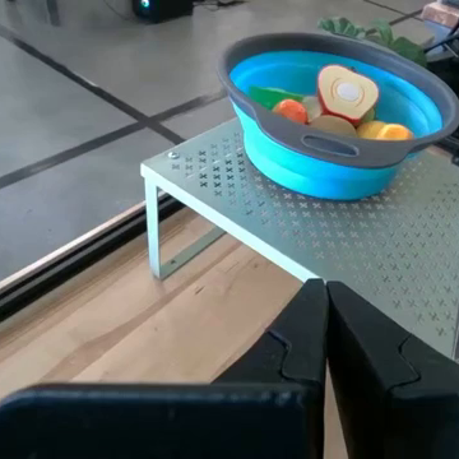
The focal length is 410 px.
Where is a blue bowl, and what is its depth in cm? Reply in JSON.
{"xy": [342, 154], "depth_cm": 25.1}
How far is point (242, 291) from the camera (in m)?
0.453
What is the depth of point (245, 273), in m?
0.472
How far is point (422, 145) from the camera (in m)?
0.279
